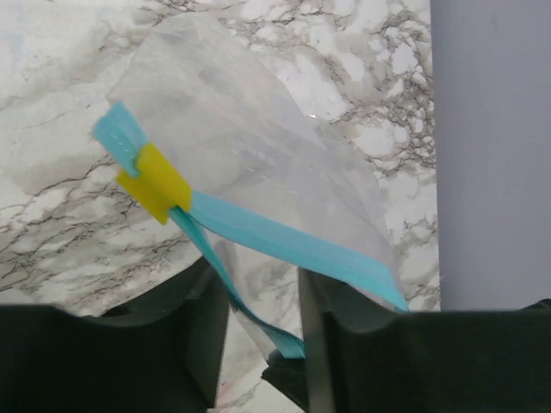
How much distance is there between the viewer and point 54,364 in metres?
0.038

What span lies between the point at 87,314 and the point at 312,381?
0.856ft

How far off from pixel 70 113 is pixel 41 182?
57mm

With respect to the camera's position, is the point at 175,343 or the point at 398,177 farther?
the point at 398,177

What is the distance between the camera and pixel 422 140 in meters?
0.512

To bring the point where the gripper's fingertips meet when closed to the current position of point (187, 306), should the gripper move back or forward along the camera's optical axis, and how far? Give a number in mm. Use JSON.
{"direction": "back", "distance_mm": 69}

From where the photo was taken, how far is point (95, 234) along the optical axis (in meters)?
0.273

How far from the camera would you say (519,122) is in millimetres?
464

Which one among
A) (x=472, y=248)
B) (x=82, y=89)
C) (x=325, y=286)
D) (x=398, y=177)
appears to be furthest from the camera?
(x=472, y=248)

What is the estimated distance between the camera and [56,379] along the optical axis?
38mm

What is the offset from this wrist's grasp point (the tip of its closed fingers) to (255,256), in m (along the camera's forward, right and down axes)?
(0.215, -0.018, 0.031)

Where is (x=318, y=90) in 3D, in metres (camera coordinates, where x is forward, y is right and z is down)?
(0.388, 0.046, -0.138)

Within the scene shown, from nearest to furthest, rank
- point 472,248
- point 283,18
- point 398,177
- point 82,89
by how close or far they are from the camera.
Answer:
point 82,89, point 283,18, point 398,177, point 472,248

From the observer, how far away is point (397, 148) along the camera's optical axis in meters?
0.480

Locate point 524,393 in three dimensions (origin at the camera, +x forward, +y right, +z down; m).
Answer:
(0.029, 0.021, 0.016)

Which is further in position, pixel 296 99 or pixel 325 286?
pixel 296 99

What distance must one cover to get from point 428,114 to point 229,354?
443 mm

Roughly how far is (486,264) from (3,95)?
644 mm

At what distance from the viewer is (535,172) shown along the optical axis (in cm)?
46.4

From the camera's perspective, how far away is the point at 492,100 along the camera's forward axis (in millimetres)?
482

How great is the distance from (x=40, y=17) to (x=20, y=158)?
0.333 ft

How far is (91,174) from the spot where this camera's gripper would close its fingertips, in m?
0.190

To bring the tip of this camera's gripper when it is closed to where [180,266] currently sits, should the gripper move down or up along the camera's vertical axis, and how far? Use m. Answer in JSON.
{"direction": "down", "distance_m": 0.034}

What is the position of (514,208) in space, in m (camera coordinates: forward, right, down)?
(0.496, 0.352, -0.003)

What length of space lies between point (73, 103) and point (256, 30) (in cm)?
18.5

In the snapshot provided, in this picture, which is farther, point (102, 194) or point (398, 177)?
point (398, 177)

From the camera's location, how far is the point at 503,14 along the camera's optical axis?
44.7 centimetres
